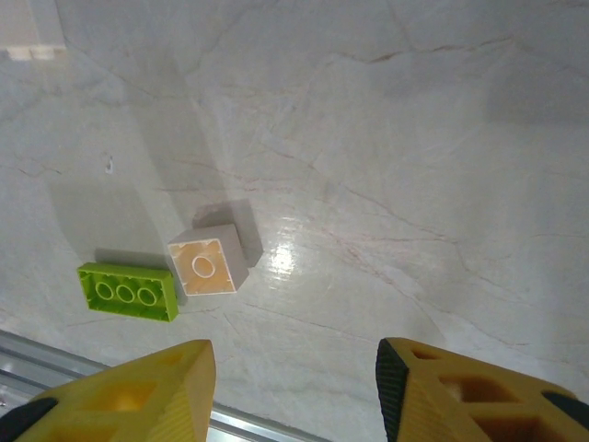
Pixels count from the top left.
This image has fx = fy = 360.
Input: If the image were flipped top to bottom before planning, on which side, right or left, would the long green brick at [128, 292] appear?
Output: left
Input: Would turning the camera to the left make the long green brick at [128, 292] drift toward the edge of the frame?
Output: no
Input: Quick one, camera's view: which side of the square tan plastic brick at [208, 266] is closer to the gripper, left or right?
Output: right
